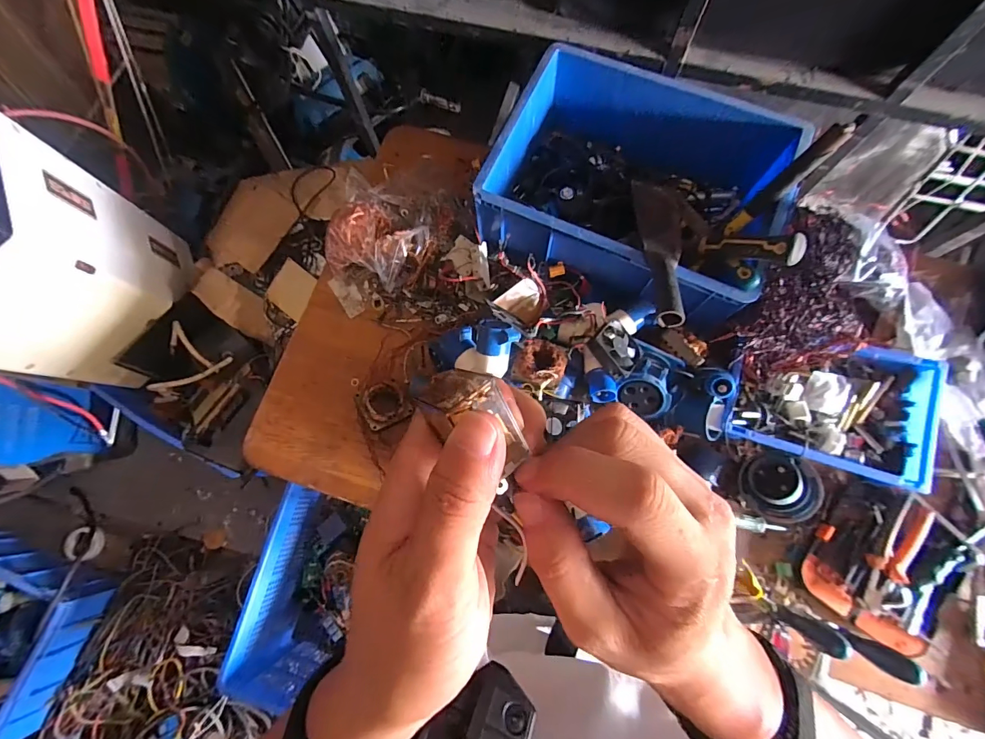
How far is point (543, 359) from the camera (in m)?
0.662
